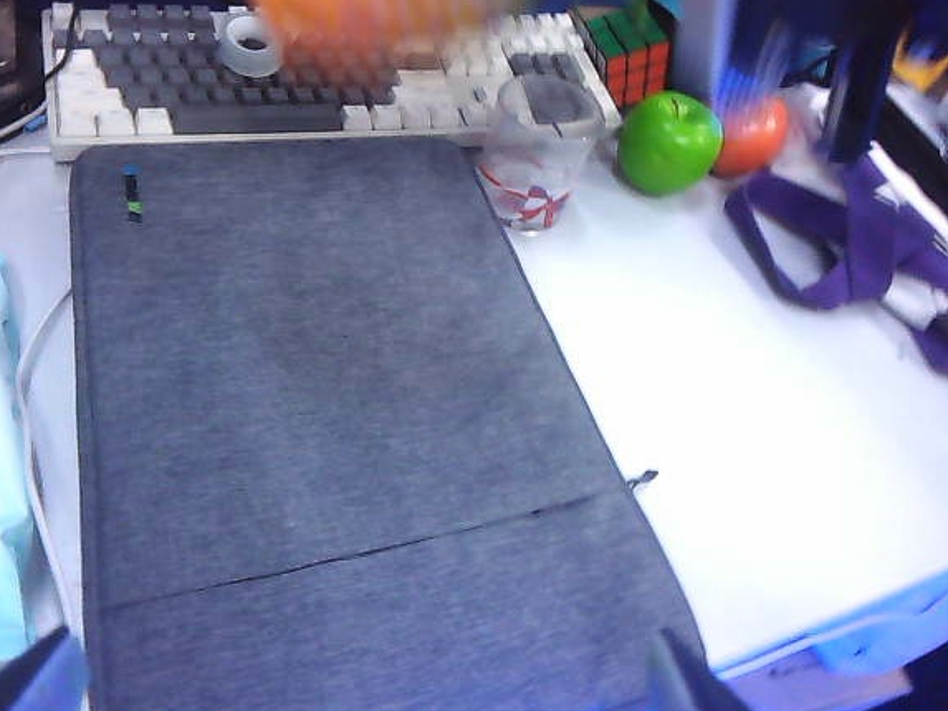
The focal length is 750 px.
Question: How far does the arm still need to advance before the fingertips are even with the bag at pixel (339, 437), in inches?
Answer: 10.3in

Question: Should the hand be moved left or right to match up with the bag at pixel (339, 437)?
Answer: left

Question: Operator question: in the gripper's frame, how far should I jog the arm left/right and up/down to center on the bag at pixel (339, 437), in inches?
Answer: 1.7in to the left / 6.4in down

